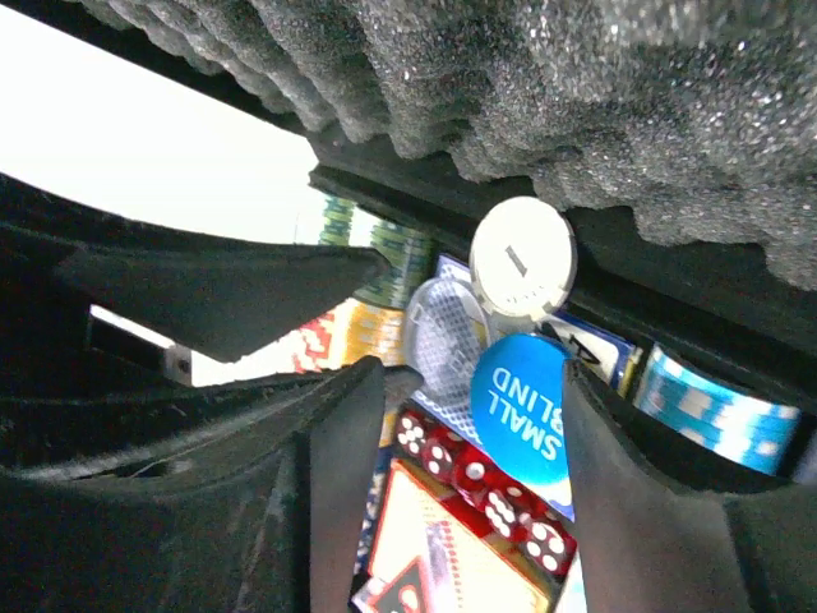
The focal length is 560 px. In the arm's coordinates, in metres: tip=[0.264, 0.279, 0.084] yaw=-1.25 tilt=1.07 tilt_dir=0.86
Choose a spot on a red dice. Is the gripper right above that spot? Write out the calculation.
Red dice: pixel (549, 545)
Where the gripper would land: (548, 362)
Gap right in the picture: about -0.010 m
Gap up in the picture: about -0.066 m
Picture right, in the arm's axes = (cos(yaw), sin(yaw)) = (cos(-1.25), sin(-1.25)) = (0.315, -0.949)
Picture up, in the arm's axes = (-sin(yaw), cos(yaw)) = (0.949, 0.315)
Move = gap right * picture right + gap up * picture up = -0.010 * (0.315, -0.949) + (-0.066) * (0.949, 0.315) = (-0.066, -0.011) m
New position = tip + move = (0.264, 0.279) + (-0.066, -0.011) = (0.198, 0.268) m
Distance to move = sqrt((-0.066)^2 + (-0.011)^2) = 0.067 m
Lined up (within 0.02 m)? 0.067 >= 0.02, so no
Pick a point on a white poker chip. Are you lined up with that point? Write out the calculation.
White poker chip: pixel (522, 254)
Where the gripper would land: (548, 362)
Gap right in the picture: about -0.004 m
Gap up in the picture: about 0.034 m
Picture right, in the arm's axes = (cos(yaw), sin(yaw)) = (cos(-1.25), sin(-1.25)) = (0.315, -0.949)
Picture up, in the arm's axes = (-sin(yaw), cos(yaw)) = (0.949, 0.315)
Move = gap right * picture right + gap up * picture up = -0.004 * (0.315, -0.949) + 0.034 * (0.949, 0.315) = (0.031, 0.015) m
New position = tip + move = (0.264, 0.279) + (0.031, 0.015) = (0.295, 0.294) m
Distance to move = sqrt(0.031^2 + 0.015^2) = 0.034 m
Lined up (within 0.02 m)? 0.034 >= 0.02, so no
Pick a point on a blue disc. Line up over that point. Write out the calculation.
Blue disc: pixel (515, 396)
Where the gripper would land: (548, 362)
Gap right in the picture: about -0.014 m
Gap up in the picture: about -0.012 m
Picture right, in the arm's axes = (cos(yaw), sin(yaw)) = (cos(-1.25), sin(-1.25)) = (0.315, -0.949)
Picture up, in the arm's axes = (-sin(yaw), cos(yaw)) = (0.949, 0.315)
Move = gap right * picture right + gap up * picture up = -0.014 * (0.315, -0.949) + (-0.012) * (0.949, 0.315) = (-0.016, 0.010) m
New position = tip + move = (0.264, 0.279) + (-0.016, 0.010) = (0.248, 0.289) m
Distance to move = sqrt((-0.016)^2 + 0.010^2) = 0.019 m
Lined up before moving (within 0.02 m)? 0.019 < 0.02, so yes
